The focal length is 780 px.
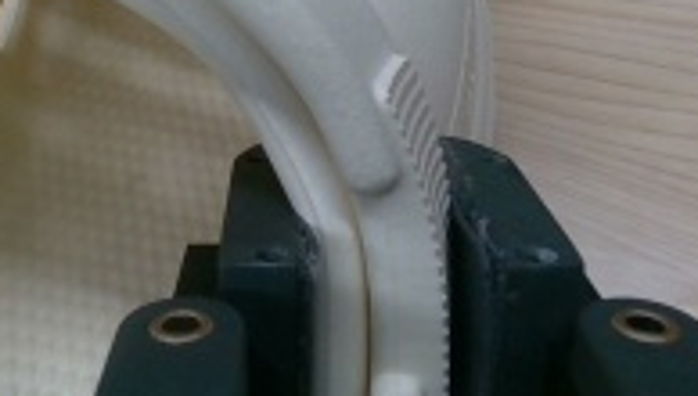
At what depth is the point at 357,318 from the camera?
3.12 inches

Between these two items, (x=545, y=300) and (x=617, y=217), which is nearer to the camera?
(x=545, y=300)

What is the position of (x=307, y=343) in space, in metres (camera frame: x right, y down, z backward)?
(-0.004, 0.015, -0.079)

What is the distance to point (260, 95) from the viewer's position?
76 millimetres

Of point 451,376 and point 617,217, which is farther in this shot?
point 617,217

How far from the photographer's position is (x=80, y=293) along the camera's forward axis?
6.17 inches

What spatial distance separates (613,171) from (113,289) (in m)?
0.120

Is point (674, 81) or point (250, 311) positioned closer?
point (250, 311)

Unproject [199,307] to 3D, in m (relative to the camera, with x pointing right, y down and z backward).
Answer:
(-0.014, 0.010, -0.072)

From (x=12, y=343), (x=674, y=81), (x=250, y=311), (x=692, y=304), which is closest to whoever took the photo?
(x=250, y=311)

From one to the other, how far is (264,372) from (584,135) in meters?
0.143

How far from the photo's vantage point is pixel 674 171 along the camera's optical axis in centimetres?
19.1

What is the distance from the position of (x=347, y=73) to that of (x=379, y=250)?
18 mm

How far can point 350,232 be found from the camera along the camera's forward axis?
7.8cm

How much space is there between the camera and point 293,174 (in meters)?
0.079

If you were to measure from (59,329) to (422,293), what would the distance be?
0.099 m

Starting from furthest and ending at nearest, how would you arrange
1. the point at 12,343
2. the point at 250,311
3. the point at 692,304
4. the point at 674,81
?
the point at 674,81 → the point at 692,304 → the point at 12,343 → the point at 250,311

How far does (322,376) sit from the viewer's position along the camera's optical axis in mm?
81

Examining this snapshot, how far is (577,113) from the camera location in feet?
0.659

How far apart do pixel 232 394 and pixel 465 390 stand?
0.029m

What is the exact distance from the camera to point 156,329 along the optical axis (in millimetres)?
70

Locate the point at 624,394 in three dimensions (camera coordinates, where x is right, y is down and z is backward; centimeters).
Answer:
(2.2, 1.5, -6.4)
